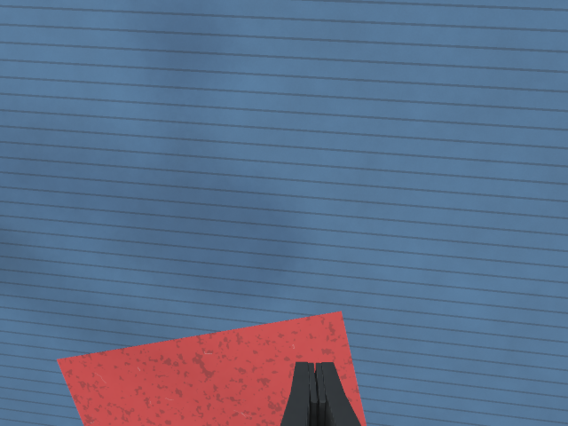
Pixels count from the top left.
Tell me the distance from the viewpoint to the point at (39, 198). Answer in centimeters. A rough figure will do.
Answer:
The camera is 25cm from the point at (39, 198).
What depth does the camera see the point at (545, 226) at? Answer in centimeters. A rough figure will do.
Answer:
Estimated at 22cm.
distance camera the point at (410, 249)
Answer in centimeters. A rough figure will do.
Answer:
The depth is 23cm.
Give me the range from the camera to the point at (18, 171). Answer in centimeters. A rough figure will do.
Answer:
The camera is 24cm from the point at (18, 171).
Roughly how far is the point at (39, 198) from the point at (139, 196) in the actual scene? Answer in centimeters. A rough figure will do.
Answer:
Looks like 8cm.
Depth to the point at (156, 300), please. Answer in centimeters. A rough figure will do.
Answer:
Depth: 26cm.
